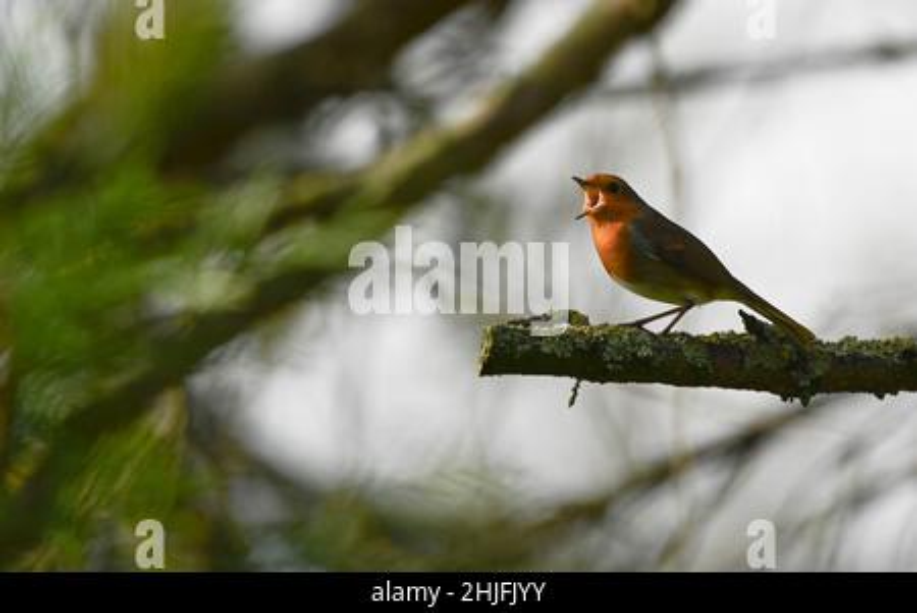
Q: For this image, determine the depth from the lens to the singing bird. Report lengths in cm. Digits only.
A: 114.4
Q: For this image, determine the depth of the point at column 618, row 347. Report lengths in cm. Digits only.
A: 90.2
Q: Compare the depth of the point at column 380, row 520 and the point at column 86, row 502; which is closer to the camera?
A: point at column 86, row 502
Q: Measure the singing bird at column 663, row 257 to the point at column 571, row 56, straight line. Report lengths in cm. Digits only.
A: 30.5
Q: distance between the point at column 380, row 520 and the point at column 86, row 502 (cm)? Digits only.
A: 16.4
